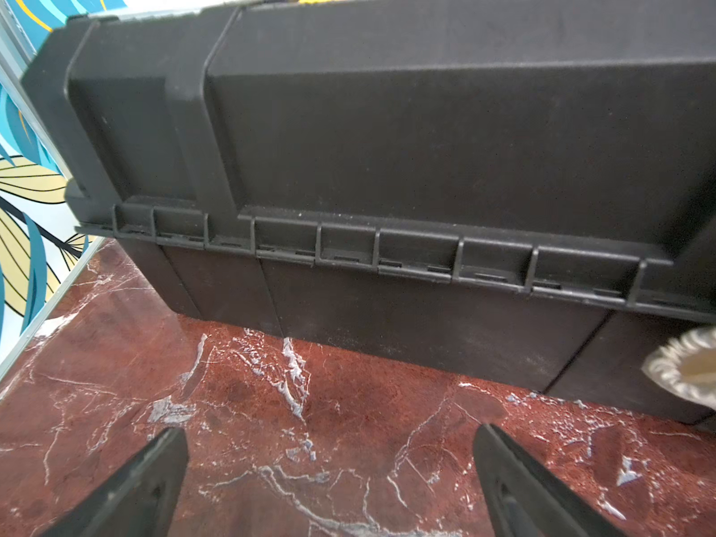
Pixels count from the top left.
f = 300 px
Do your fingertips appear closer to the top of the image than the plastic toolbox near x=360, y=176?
no

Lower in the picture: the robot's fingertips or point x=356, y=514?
point x=356, y=514

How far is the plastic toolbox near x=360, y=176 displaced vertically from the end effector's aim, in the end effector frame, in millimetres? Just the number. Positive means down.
-65

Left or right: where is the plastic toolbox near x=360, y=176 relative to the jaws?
right

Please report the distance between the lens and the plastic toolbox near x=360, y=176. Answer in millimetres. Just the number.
118

